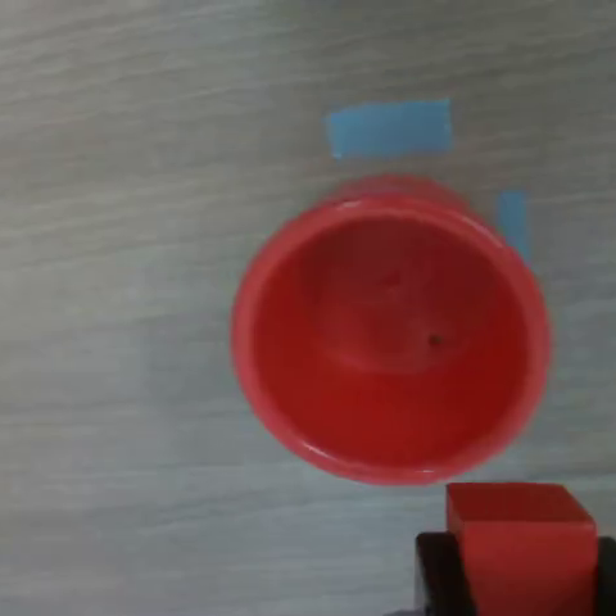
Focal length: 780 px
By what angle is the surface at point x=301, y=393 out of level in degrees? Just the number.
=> 88
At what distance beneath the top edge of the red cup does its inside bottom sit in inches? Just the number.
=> 2.7
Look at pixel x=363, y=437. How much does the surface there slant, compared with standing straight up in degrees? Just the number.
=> 1
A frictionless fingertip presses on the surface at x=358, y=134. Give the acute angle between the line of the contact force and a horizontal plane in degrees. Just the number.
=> 90
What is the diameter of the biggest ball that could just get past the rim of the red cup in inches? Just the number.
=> 3.4
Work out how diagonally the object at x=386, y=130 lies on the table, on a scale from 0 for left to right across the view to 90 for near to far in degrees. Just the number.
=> 6
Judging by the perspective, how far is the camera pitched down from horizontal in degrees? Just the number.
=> 67
